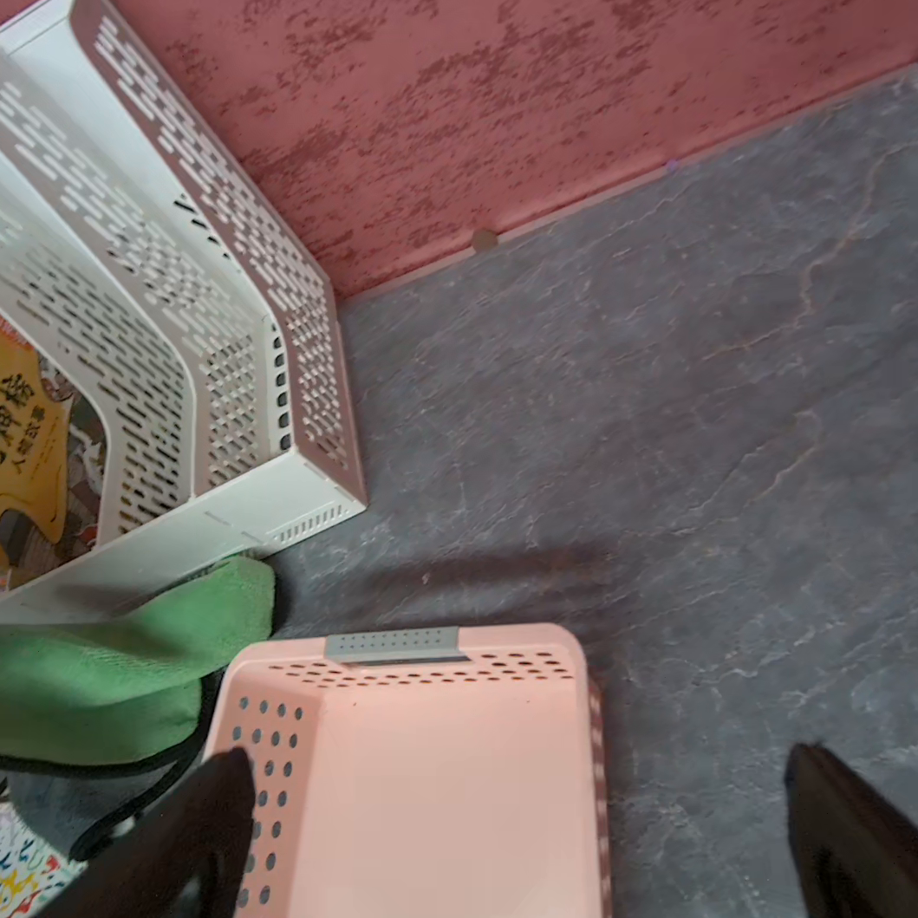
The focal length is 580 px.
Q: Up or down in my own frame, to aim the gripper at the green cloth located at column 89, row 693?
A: It's down in the gripper's frame.
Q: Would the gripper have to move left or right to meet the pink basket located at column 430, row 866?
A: Pretty sure it's left.
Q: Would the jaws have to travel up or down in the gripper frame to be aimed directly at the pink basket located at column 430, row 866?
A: Move down.
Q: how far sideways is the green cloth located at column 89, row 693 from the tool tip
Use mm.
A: My estimate is 261 millimetres left.
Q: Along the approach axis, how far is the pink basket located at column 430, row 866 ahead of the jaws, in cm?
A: About 13.2 centimetres along the axis.
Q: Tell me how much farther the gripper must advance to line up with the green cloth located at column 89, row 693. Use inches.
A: Approximately 7.7 inches.
